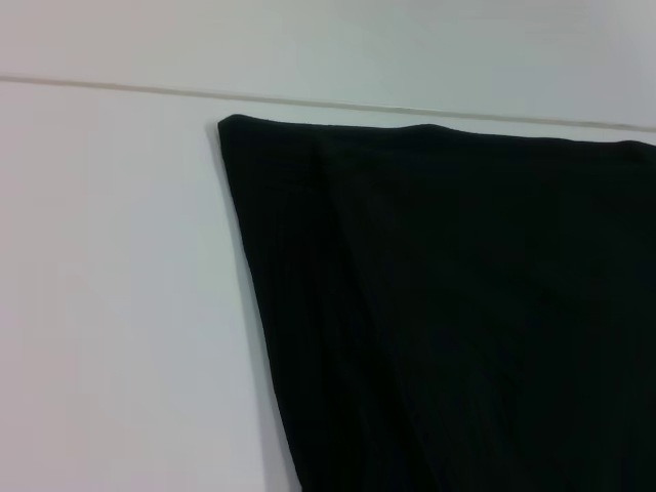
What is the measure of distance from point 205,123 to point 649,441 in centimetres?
24.6

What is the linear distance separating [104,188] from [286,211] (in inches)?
3.07

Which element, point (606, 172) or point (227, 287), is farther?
point (606, 172)

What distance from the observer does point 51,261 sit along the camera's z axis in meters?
0.239

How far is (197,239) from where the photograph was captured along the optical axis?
10.20 inches

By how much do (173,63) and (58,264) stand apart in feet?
0.442

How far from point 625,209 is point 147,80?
277mm

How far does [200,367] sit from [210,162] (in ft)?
0.344

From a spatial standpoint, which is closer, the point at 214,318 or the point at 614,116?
the point at 214,318

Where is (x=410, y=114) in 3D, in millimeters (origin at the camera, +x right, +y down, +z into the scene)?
(52, -78, 363)

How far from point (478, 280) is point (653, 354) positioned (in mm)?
90

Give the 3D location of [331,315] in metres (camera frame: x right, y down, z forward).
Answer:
(0.004, 0.027, 0.251)

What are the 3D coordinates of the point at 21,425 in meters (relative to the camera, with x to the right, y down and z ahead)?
(-0.093, 0.055, 0.197)

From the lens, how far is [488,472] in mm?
233

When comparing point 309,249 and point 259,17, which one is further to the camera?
point 259,17

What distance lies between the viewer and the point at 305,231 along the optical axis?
27.4 cm

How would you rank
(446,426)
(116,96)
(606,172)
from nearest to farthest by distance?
(446,426) < (116,96) < (606,172)

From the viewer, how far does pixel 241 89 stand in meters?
0.328

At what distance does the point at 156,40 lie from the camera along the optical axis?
330mm

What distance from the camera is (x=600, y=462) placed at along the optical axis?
0.255m

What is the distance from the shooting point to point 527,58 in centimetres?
45.0

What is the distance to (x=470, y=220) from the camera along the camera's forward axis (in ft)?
1.042

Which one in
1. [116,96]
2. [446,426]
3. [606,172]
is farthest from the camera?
[606,172]
